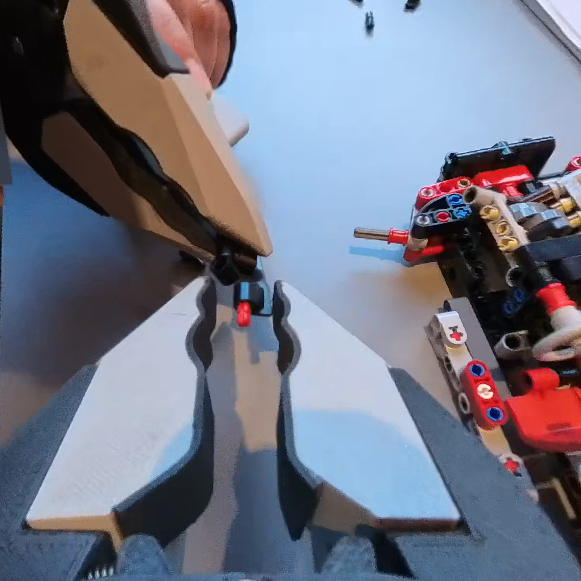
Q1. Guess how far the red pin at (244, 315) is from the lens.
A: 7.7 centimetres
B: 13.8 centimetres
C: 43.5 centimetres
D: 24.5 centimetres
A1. B: 13.8 centimetres

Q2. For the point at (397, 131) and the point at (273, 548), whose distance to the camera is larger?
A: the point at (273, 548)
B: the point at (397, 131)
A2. B: the point at (397, 131)

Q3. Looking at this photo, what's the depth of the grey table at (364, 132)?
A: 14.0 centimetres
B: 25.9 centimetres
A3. B: 25.9 centimetres

